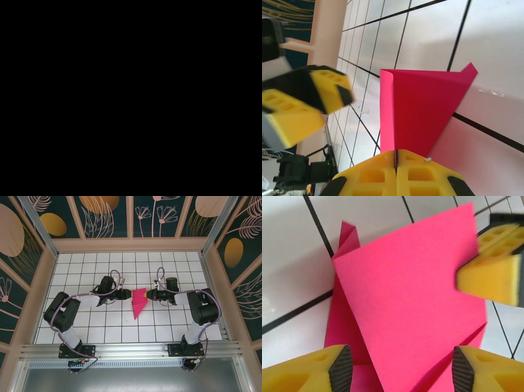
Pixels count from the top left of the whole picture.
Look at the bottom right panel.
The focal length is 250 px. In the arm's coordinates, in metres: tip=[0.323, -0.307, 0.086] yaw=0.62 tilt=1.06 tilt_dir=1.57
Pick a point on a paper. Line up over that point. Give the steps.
Paper: pixel (406, 303)
Spot straight below the gripper: (306, 354)
Gap right in the picture ≈ 0.031 m
Gap up in the picture ≈ 0.027 m
Picture right, in the arm's axes = (cos(yaw), sin(yaw)) = (cos(0.62), sin(0.62)) = (0.814, 0.581)
Picture up, in the arm's axes = (-sin(yaw), cos(yaw)) = (-0.581, 0.814)
Move = gap right × picture right + gap up × picture up = 0.031 × (0.814, 0.581) + 0.027 × (-0.581, 0.814) = (0.010, 0.040) m
Target = tip + move = (0.323, -0.307) + (0.010, 0.040) = (0.333, -0.267) m
Distance to move = √(0.010² + 0.040²) = 0.041 m
Already lined up (within 0.02 m)? 0.041 ≥ 0.02, so no
